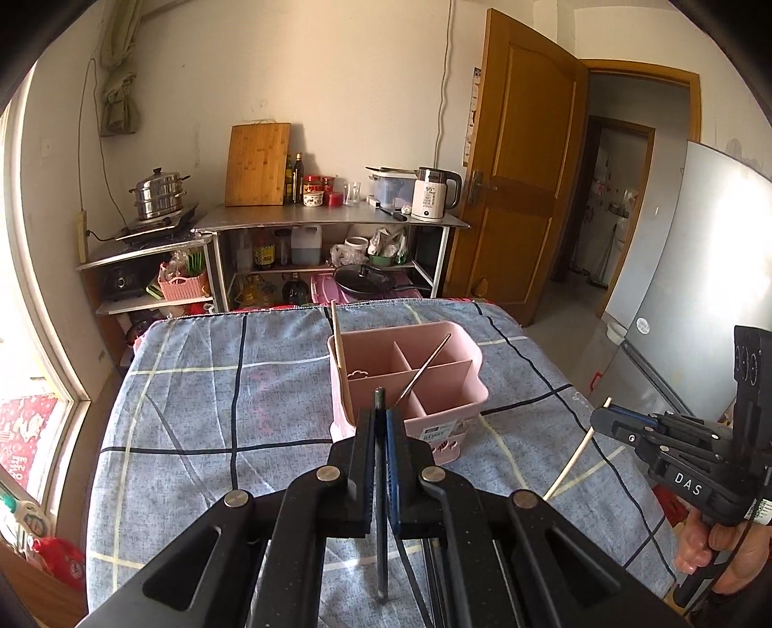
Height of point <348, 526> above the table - 0.232 m
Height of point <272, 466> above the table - 0.000 m
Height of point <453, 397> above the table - 0.070 m
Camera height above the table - 0.313 m
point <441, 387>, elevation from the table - 0.088 m
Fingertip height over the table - 0.207 m
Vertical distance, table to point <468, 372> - 0.103 m
